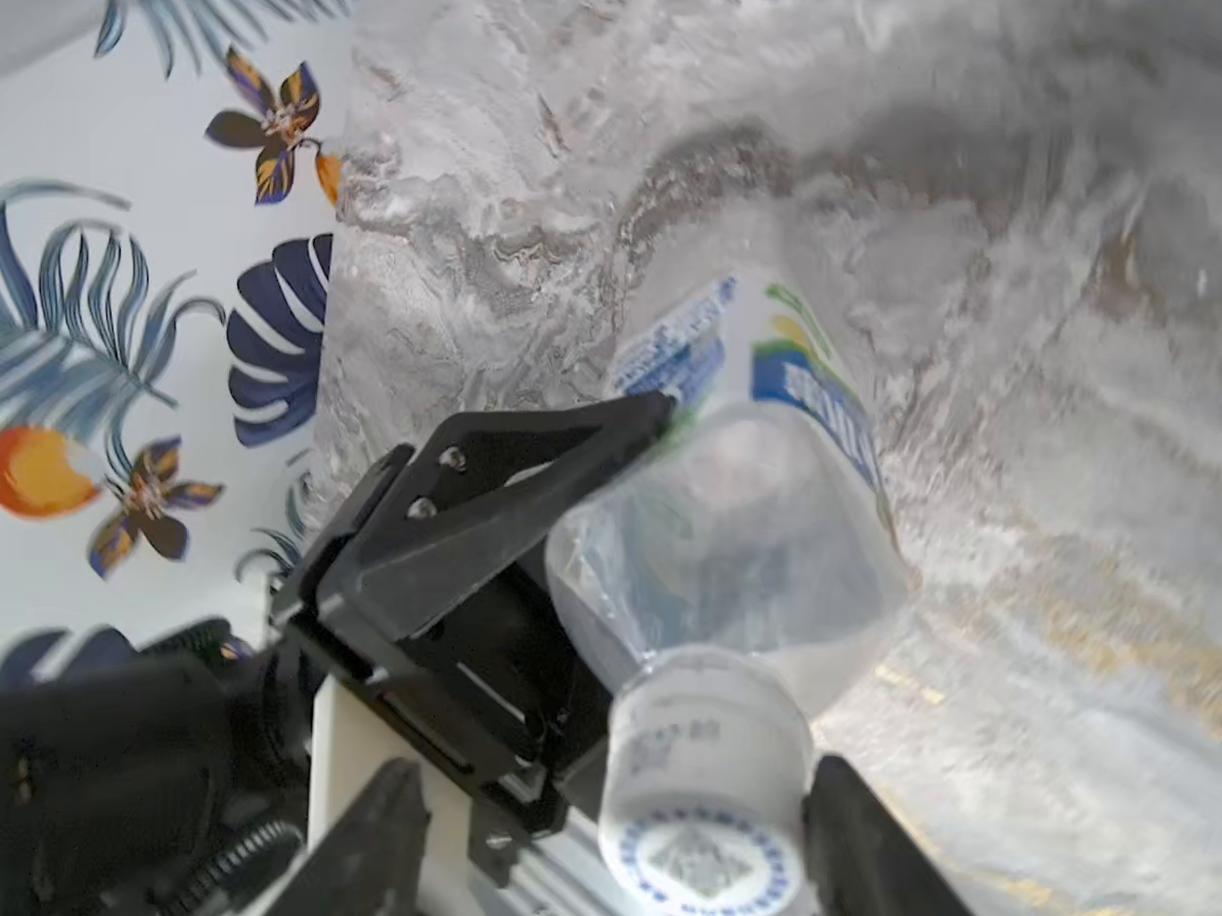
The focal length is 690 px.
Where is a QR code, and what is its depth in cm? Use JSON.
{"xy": [690, 858], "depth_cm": 9.6}
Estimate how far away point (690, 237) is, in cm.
40.4
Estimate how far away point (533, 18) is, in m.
0.502
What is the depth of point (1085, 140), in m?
0.283
